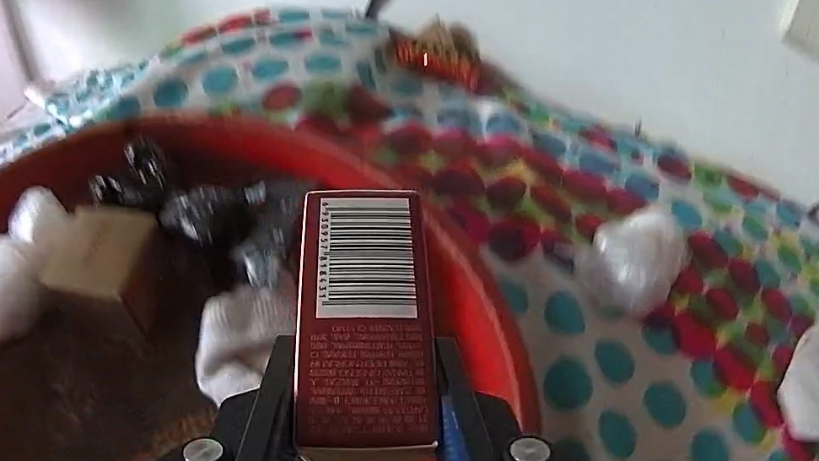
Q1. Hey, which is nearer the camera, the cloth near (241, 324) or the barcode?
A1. The barcode

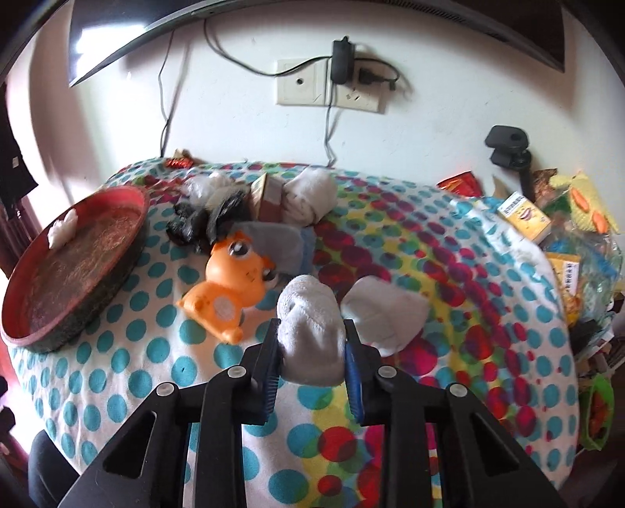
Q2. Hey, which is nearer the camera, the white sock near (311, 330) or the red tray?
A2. The white sock

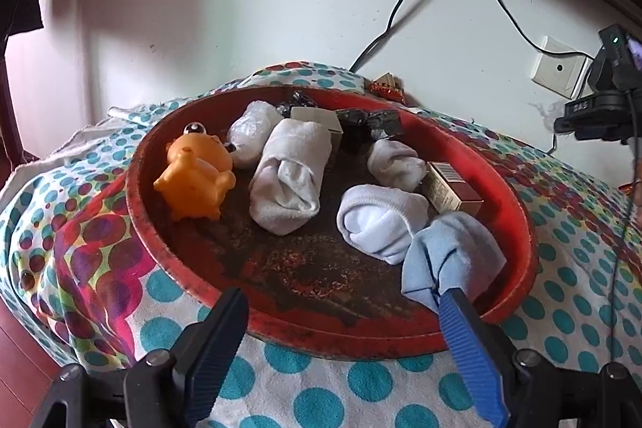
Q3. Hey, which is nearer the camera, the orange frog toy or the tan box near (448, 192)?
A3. The orange frog toy

